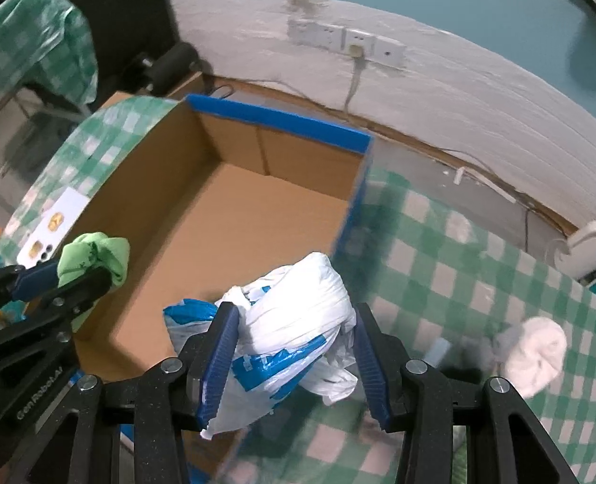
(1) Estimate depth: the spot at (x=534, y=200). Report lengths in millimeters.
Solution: 732 mm from the camera.
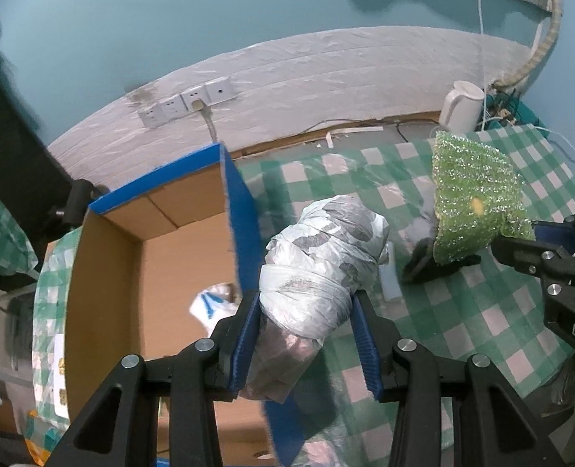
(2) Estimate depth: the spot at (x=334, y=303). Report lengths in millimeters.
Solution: 105 mm from the camera.
